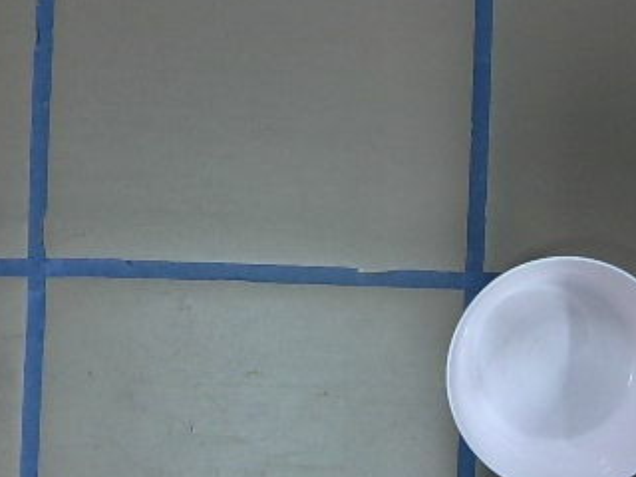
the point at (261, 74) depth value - 50 cm
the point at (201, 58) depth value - 51 cm
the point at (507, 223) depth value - 49 cm
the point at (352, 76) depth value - 50 cm
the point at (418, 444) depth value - 50 cm
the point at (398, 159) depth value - 50 cm
